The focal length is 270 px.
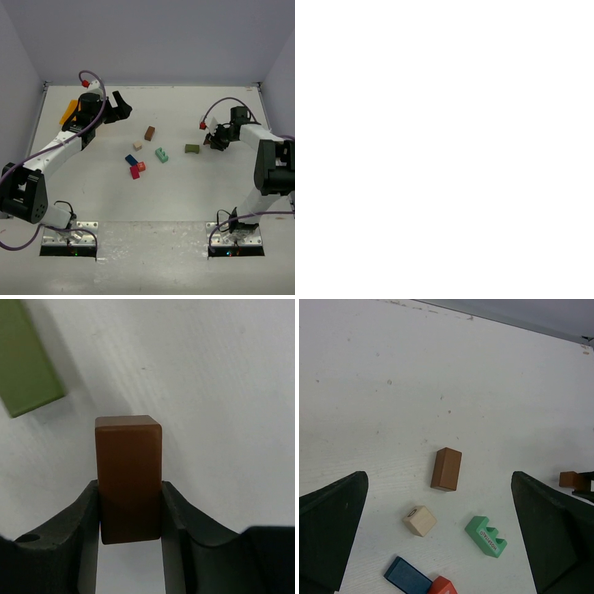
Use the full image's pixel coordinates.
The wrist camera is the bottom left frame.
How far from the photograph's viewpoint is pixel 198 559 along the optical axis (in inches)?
2.41

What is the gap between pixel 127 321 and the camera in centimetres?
15.6

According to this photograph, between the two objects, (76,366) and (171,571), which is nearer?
(171,571)

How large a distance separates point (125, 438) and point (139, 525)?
4.2cm

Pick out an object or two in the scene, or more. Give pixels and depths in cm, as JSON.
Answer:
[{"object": "small brown rectangular wooden block", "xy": [128, 457], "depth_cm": 11.8}, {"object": "white tabletop", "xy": [239, 383], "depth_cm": 17.6}, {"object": "olive green flat wooden block", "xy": [3, 345], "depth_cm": 12.2}]

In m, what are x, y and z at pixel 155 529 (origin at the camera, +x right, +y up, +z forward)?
(0.004, -0.039, 0.127)

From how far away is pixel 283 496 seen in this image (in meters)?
0.200

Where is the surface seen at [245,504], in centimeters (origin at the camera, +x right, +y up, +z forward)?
(7.0, -4.2, 19.6)

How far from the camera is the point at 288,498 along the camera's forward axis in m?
0.202

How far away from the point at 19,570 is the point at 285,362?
191mm

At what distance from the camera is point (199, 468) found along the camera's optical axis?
0.184 metres

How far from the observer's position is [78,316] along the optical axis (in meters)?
0.151

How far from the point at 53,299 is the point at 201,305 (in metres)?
0.086

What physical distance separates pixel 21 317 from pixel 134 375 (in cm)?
6.8

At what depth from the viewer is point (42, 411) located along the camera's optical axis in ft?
0.519

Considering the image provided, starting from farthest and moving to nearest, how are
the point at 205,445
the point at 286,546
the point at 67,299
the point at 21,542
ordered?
1. the point at 205,445
2. the point at 67,299
3. the point at 21,542
4. the point at 286,546

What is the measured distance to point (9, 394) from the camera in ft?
0.418

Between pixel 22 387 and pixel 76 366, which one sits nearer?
pixel 22 387
